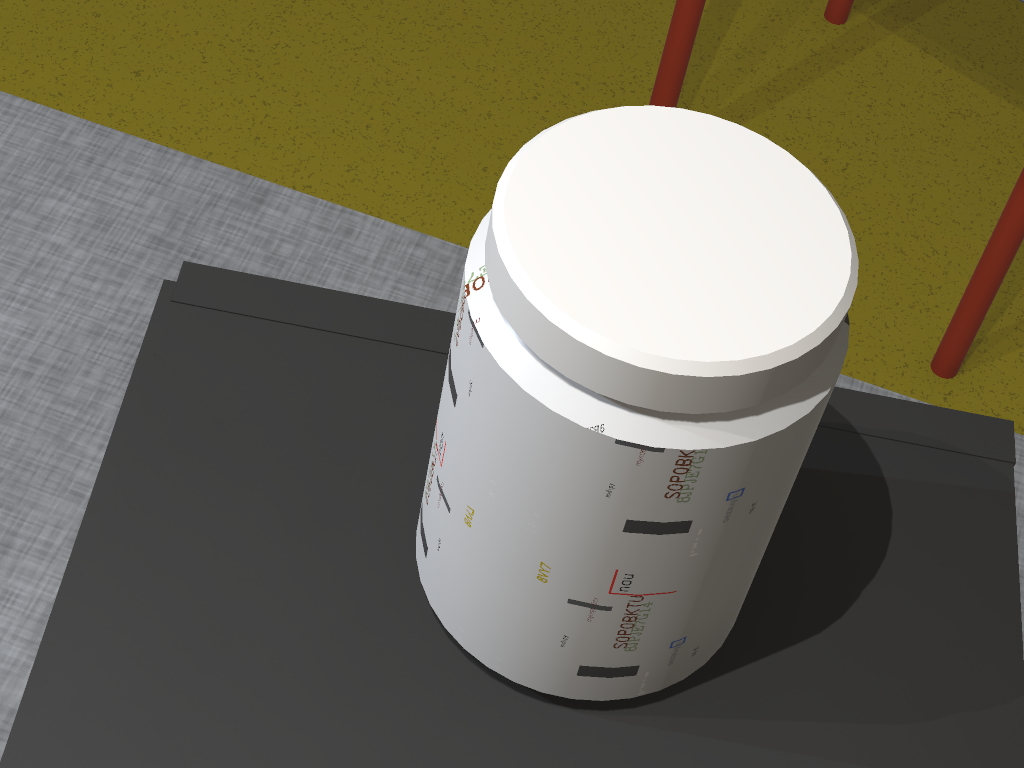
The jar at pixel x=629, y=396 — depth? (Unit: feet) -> 1.2 ft
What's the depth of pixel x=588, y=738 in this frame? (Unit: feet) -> 1.5 ft
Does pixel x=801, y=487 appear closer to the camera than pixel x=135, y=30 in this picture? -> yep
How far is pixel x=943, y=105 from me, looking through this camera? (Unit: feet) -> 7.3 ft
